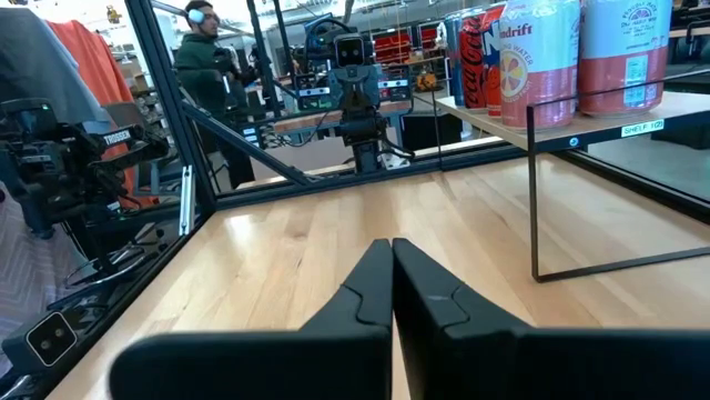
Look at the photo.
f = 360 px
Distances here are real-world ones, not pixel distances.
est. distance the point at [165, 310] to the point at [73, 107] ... 279.9 cm
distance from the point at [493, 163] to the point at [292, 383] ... 75.2 cm
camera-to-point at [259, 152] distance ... 74.0 cm
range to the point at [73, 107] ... 250.5 cm
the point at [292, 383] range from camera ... 3.7 cm
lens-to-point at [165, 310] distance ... 45.1 cm
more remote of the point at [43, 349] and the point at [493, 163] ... the point at [493, 163]
